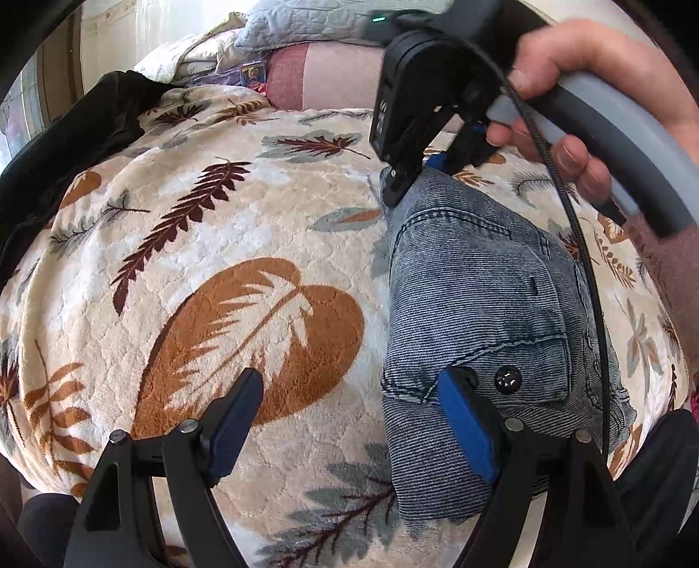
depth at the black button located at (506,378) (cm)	10.7
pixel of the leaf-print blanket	(218,218)
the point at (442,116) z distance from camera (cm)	12.2
